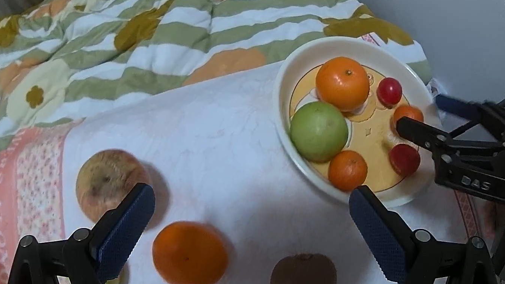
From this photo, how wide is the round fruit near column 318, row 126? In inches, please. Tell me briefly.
Maybe 1.9 in.
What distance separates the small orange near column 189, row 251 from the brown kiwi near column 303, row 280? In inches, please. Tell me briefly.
~3.4 in
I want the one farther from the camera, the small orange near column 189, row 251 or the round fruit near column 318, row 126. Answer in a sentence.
That would be the round fruit.
